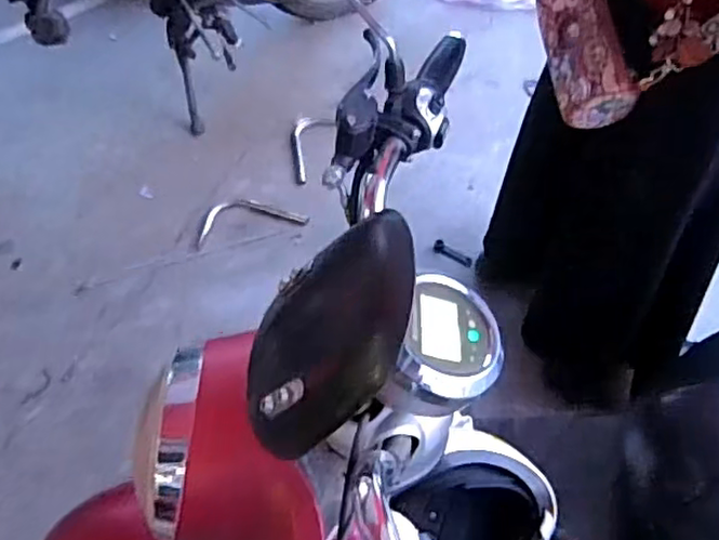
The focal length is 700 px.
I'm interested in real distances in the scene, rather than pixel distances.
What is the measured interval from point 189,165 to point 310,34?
19.55 inches

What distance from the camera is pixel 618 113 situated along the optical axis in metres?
0.848

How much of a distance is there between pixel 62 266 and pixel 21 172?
0.267 metres

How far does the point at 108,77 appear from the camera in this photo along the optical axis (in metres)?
1.811

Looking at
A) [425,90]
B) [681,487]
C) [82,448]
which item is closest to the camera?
[425,90]

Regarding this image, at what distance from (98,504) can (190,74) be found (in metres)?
1.149

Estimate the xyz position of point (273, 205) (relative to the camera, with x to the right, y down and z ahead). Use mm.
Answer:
(-205, -169, 1841)

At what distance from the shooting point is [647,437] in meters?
0.787

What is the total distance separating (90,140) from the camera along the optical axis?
181.2 centimetres

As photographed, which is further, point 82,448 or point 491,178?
point 491,178

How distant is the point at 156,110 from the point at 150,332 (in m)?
0.578

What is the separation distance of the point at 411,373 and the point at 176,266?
1.243m

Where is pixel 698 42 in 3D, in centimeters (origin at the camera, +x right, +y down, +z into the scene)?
(37.8, -25.3, 71.6)

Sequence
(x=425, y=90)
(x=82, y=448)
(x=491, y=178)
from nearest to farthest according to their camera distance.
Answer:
1. (x=425, y=90)
2. (x=82, y=448)
3. (x=491, y=178)

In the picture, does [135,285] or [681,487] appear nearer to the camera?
[681,487]

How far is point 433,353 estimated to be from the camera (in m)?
0.520

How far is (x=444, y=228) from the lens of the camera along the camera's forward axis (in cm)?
165.3

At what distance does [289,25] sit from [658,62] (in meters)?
1.303

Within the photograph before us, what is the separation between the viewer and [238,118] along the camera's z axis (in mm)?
1898

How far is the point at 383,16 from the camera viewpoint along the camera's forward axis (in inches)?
81.28

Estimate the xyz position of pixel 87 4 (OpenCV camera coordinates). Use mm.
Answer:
(-656, -662, 1847)

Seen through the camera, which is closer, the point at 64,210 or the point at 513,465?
the point at 513,465

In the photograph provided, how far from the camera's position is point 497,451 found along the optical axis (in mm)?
805
